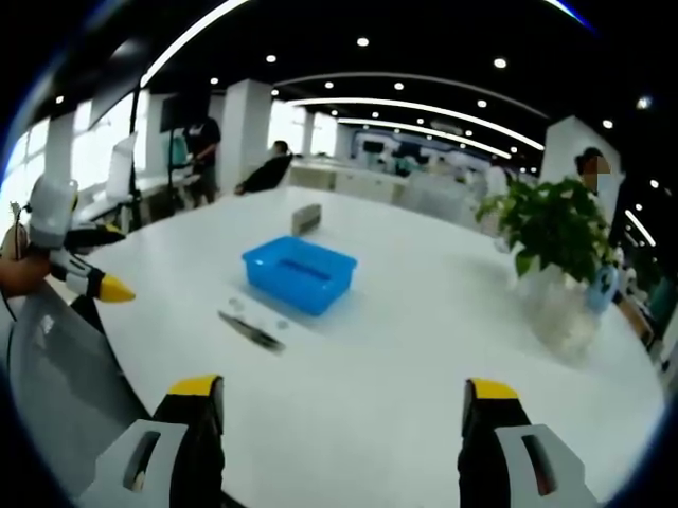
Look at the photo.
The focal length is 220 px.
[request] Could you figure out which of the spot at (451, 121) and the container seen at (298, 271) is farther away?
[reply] the spot at (451, 121)
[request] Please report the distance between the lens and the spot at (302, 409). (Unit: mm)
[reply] 196 mm
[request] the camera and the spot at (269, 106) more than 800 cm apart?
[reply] no
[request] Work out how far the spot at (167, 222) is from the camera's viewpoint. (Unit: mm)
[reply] 597 mm
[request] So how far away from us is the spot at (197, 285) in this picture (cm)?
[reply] 34.6 cm
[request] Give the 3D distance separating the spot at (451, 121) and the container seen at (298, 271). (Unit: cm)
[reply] 552.3 cm
